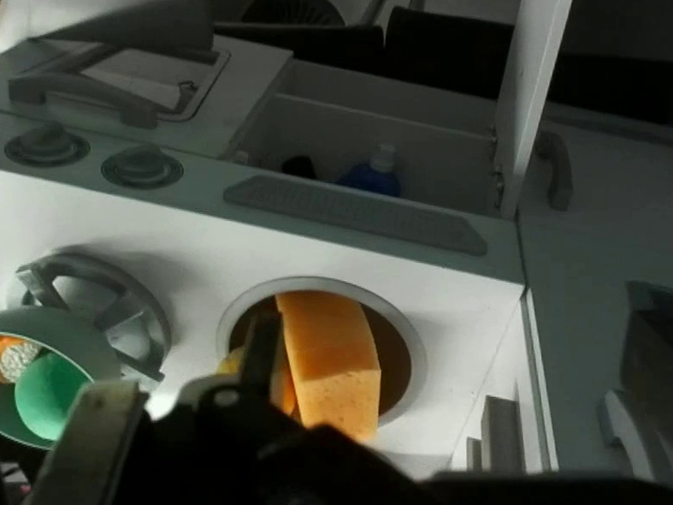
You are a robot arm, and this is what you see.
How far into the scene is pixel (389, 135), counting from the camera (mm)?
653
I'm checking: pixel (58, 258) further than 800 mm from the camera? True or false?
false
distance from camera to pixel (386, 332) (mm)?
455
Depth to pixel (32, 184), please. [mm]
442
1000 mm: is pixel (433, 143) farther than that from the camera? True or false?
false
Is it the case that pixel (546, 303) lies farther from the camera than pixel (12, 66)? True or false?
false
If I drew a straight line from pixel (386, 332) to pixel (58, 258), how long would it be (mm)?
249
